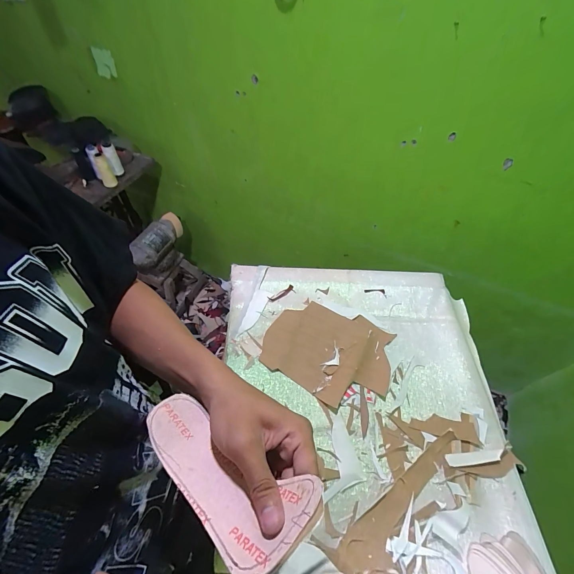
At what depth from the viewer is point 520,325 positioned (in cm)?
107.8

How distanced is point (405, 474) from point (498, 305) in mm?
785

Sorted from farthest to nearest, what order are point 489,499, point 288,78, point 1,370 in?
point 288,78, point 489,499, point 1,370

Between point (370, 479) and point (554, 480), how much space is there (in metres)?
0.962

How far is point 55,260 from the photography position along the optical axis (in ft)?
0.795

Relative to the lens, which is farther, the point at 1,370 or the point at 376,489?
the point at 376,489

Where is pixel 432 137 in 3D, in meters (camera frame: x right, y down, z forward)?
(0.375, -0.385, 0.761)

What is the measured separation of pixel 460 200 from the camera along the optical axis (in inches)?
34.10

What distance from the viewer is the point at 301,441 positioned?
0.237m

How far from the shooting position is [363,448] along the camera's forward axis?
597 millimetres

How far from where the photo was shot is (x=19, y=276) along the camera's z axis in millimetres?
203

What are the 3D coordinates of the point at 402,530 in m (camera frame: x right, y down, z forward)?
(0.200, 0.422, 0.513)

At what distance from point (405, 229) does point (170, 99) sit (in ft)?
2.991

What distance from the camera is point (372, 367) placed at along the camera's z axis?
70.0 cm

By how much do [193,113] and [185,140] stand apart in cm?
12.6

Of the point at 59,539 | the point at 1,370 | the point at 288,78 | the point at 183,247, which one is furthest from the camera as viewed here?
the point at 183,247

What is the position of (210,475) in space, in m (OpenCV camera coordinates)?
(-0.062, 0.153, 0.240)

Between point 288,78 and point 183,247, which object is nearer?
point 288,78

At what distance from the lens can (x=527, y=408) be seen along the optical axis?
1.320 meters

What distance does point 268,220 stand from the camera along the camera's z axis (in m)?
1.292

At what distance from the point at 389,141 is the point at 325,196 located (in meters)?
0.302

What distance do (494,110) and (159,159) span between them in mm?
1141
